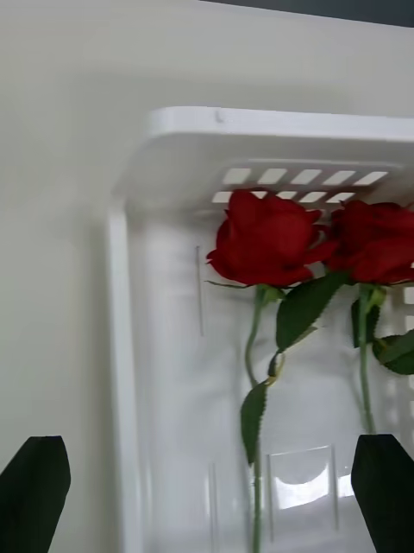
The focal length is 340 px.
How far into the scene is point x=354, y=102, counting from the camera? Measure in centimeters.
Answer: The depth is 32.2 centimeters.
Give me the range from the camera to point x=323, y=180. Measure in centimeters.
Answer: 22.9 centimeters, roughly.
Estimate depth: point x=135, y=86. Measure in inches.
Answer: Estimated at 11.2 inches.
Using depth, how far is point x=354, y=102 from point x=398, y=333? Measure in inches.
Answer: roughly 8.7 inches
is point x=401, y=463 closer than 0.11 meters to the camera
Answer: yes
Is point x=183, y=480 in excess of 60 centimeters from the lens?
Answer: no
